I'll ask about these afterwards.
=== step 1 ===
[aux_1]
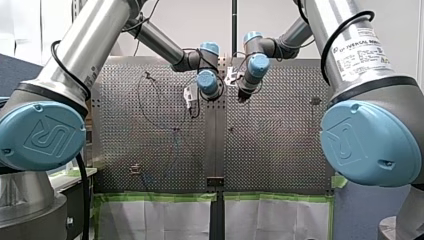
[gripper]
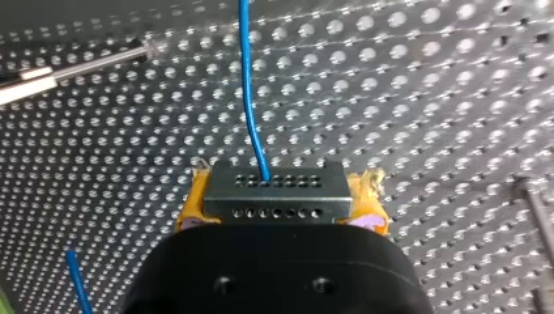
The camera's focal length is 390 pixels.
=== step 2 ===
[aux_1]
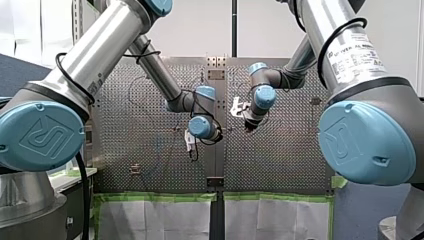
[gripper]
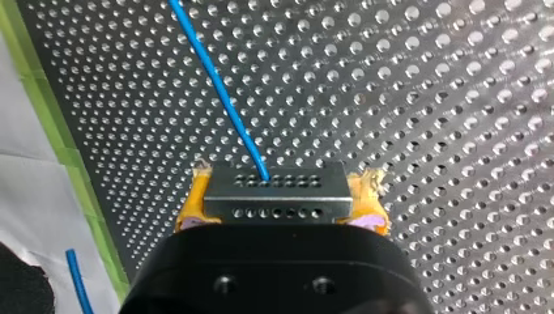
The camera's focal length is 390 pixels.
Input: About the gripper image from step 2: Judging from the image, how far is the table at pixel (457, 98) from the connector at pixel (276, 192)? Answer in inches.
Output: 8.6
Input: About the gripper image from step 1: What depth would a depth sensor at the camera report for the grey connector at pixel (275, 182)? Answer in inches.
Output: 4.6
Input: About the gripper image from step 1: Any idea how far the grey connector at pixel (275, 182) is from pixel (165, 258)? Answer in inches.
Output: 1.7
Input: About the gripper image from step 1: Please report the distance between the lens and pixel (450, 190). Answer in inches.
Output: 12.2
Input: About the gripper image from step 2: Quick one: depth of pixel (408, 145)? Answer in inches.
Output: 12.3
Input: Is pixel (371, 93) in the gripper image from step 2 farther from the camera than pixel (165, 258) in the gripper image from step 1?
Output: Yes.
